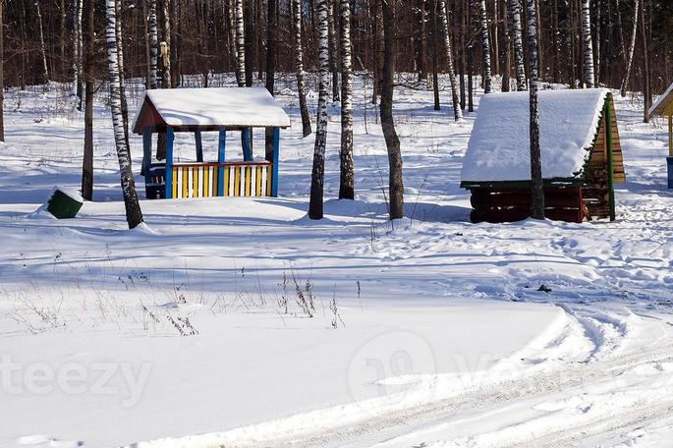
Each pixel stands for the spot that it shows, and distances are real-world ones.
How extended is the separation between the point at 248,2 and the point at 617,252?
2038 cm

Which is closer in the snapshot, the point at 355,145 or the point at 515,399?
the point at 515,399

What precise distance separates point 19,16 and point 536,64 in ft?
128

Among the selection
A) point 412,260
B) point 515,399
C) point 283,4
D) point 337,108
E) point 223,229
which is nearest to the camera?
point 515,399

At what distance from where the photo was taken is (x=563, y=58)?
45.2 meters

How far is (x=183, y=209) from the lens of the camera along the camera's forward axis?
18.1 meters

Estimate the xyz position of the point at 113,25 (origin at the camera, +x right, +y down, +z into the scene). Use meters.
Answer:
(-3.48, -3.12, 15.37)

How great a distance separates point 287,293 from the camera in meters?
10.4

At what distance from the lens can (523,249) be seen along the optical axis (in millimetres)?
13904

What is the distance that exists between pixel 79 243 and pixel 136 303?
16.9 feet

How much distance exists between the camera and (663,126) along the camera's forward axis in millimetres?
33482

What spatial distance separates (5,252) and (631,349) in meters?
9.14

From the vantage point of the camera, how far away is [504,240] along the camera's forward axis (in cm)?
1476

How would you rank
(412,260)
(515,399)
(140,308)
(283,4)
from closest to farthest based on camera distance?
(515,399)
(140,308)
(412,260)
(283,4)

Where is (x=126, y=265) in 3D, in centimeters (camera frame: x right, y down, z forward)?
(-259, 50, 1245)

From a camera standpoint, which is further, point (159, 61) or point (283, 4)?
point (283, 4)

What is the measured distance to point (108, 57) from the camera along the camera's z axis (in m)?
15.0

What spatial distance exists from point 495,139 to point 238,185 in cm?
611

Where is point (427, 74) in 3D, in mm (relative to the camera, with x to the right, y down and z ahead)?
(4132, -6776, 43625)

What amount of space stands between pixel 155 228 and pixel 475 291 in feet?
22.4

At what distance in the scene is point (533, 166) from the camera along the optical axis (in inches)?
652

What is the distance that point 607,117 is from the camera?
1804 cm

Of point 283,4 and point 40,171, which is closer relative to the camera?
point 40,171
